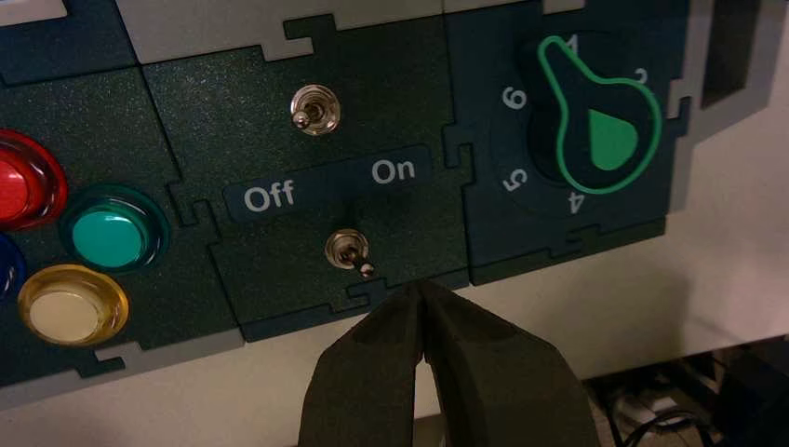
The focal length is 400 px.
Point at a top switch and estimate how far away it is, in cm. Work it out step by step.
Pixel: (314, 109)
Endpoints: (290, 109), (341, 109)
Span in pixels = 341 - 290 = 51 px
Actual span ≈ 1.7 cm
Depth = focal length · actual span / span in pixels = 400 · 1.7 / 51 = 13.3 cm
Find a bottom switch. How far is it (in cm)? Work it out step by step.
Pixel: (350, 251)
Endpoints: (327, 242), (369, 256)
Span in pixels = √((369 - 327)² + (256 - 242)²) = 44 px
Actual span ≈ 1.8 cm
Depth = focal length · actual span / span in pixels = 400 · 1.8 / 44 = 16.4 cm
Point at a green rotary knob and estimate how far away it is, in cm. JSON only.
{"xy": [595, 116], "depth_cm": 14.0}
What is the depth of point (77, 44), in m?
0.119
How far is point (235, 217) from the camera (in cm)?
14.7
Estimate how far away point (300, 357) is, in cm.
28.1
